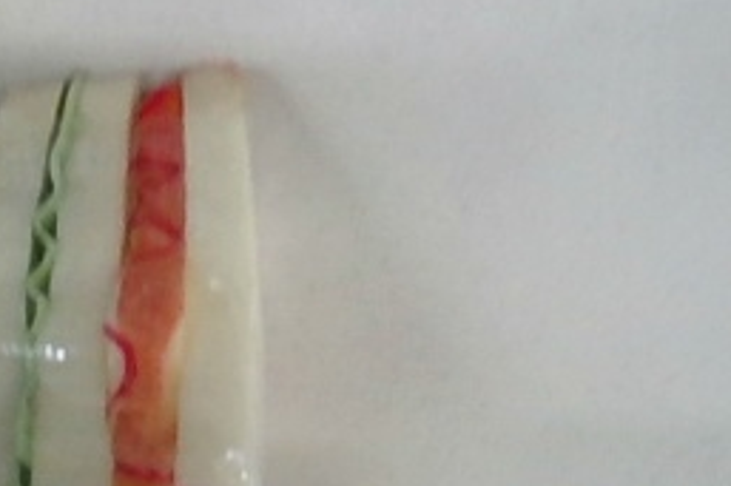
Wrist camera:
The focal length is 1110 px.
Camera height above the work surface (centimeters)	21.9
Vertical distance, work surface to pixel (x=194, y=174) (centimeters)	3.1
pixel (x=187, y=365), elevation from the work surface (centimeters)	5.1
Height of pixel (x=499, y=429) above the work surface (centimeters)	0.0
